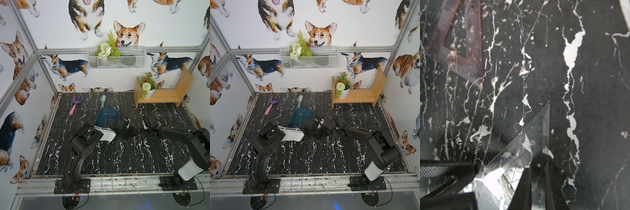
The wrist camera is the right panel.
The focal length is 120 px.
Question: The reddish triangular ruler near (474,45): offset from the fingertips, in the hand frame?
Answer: left 5.8 centimeters, then up 8.6 centimeters, then forward 4.4 centimeters

